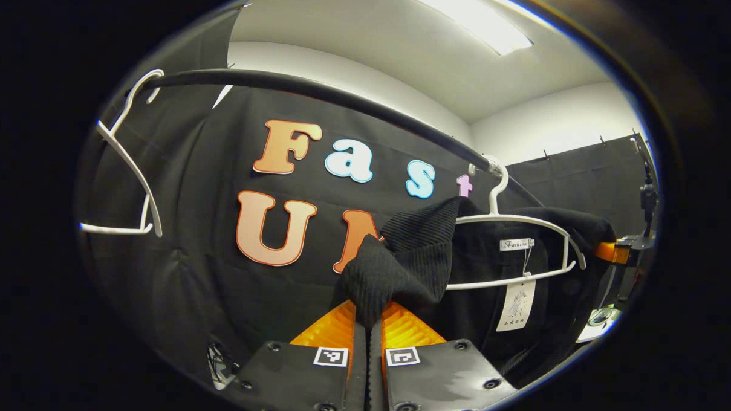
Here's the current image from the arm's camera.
From the lens, the black rail @ column 320, row 92 is about 5 in away.
The range from the camera to the spot at pixel column 318, row 210 is 29 in.
From the viewpoint of this photo, the spot at pixel column 294, row 140 is 32 in away.
Of the spot at pixel column 308, row 272 and the spot at pixel column 447, row 83, the lower depth value goes to the spot at pixel column 308, row 272.
The distance from the camera to the spot at pixel column 451, row 158 minus the distance to the spot at pixel column 311, row 312 comes out to 17 in.
